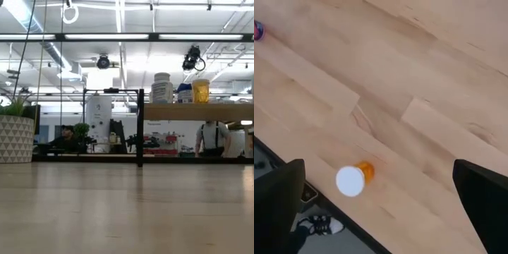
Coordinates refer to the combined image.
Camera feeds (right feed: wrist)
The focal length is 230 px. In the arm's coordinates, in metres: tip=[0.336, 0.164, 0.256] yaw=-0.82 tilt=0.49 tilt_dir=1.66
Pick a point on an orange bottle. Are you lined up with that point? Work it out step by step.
Orange bottle: at (353, 178)
Where the gripper would land: (434, 130)
Error right in the picture ≈ -0.107 m
Error up in the picture ≈ -0.069 m
Picture right, in the arm's axes = (cos(yaw), sin(yaw)) = (cos(-0.82), sin(-0.82)) = (0.682, -0.731)
Picture up, in the arm's axes = (-sin(yaw), cos(yaw)) = (0.731, 0.682)
Move = error right × picture right + error up × picture up = -0.107 × (0.682, -0.731) + (-0.069) × (0.731, 0.682) = (-0.123, 0.031) m
Target = tip + move = (0.336, 0.164) + (-0.123, 0.031) = (0.213, 0.195) m
Length of the move = √((-0.123)² + 0.031²) = 0.127 m
Lined up (within 0.02 m)? 0.127 ≥ 0.02, so no
